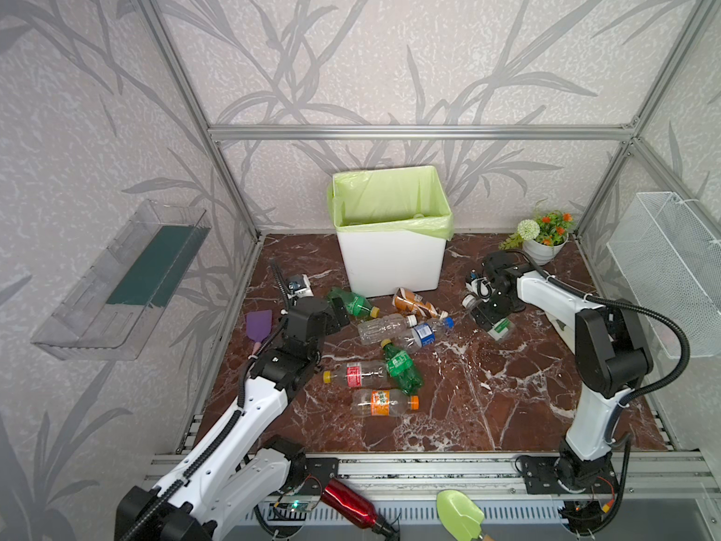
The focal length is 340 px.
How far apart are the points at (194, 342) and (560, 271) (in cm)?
112.5
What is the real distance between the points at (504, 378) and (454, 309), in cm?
24.0
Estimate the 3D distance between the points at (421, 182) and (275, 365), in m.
0.66
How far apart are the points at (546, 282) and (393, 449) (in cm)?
51.2
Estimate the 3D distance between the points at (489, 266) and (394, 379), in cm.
37.7
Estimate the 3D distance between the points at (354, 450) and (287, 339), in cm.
37.2
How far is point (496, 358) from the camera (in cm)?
93.7
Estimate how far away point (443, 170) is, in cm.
110.1
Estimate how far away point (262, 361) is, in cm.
56.2
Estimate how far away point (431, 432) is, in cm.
81.4
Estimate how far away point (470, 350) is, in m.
0.95
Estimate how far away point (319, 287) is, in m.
1.09
